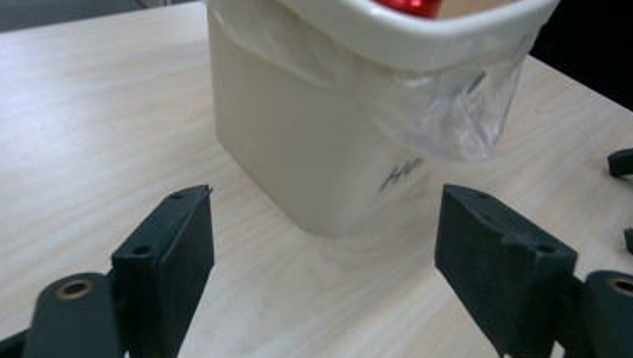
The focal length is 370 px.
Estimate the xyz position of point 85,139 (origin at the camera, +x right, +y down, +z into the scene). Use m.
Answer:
(-0.167, -0.028, 0.258)

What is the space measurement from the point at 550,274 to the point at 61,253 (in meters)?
0.231

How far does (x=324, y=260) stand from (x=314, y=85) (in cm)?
11.5

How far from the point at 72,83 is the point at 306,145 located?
22.7 cm

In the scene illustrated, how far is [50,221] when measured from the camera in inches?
8.33

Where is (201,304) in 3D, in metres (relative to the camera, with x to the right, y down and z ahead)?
(-0.064, 0.070, 0.199)

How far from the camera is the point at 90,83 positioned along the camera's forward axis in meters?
0.299

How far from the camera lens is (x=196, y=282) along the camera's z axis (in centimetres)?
8.4

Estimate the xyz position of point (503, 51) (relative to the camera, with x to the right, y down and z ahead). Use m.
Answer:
(0.091, -0.062, 0.184)

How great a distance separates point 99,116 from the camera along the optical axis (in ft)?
0.905

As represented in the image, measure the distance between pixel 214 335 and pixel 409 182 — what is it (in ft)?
0.549

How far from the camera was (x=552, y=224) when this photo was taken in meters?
0.302

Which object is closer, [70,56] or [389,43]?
[389,43]

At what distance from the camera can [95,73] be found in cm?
30.8

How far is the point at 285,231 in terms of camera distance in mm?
243

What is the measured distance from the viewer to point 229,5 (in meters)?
0.181

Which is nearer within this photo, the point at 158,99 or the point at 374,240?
the point at 374,240

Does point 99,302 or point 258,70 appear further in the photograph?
point 258,70

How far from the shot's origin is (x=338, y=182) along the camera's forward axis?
203 millimetres

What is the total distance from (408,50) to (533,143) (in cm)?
30.0

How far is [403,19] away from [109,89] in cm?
26.4

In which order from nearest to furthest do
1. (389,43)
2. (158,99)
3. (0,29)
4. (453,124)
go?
(389,43) → (453,124) → (158,99) → (0,29)

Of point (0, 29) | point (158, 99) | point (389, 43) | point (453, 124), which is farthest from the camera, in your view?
point (0, 29)
